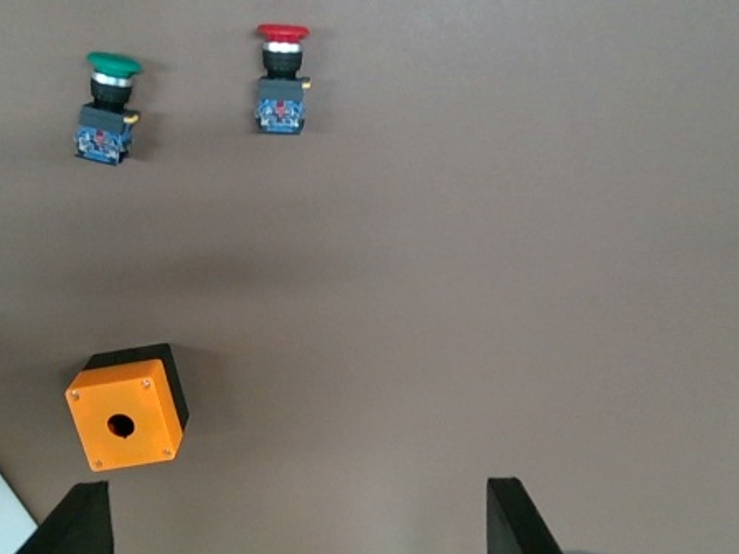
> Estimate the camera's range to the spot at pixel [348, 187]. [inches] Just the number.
20.5
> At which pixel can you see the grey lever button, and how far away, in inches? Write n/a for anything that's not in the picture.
n/a
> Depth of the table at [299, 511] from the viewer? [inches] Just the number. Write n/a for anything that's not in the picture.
24.9
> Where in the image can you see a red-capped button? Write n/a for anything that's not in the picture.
[281, 73]
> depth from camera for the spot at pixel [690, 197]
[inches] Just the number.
21.5
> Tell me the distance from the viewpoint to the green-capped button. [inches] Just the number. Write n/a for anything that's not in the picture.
18.4
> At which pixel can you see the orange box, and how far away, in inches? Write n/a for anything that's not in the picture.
[127, 406], 20.0 inches
